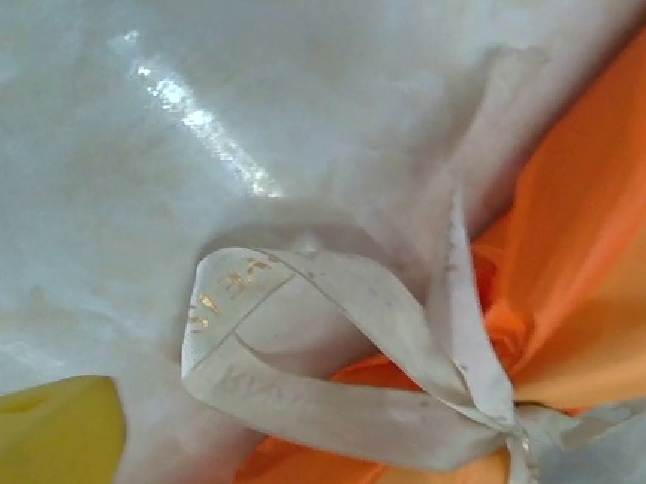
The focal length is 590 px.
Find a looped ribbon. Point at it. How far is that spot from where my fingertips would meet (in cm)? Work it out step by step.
Where the fingertips would meet: at (406, 410), depth ~ 9.4 cm
Looped ribbon: at (242, 371), depth ~ 20.5 cm
Forward = object depth - fingertip depth = 20.5 - 9.4 = 11.1 cm
Right of the fingertips ~ -5.6 cm
Down from the fingertips ~ 2.7 cm
Total distance = sqrt(forward**2 + right**2 + down**2) = sqrt(11.1**2 + (-5.6)**2 + 2.7**2) = 12.7 cm
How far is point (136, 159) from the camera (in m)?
0.158
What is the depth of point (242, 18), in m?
0.154
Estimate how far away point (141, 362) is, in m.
0.191
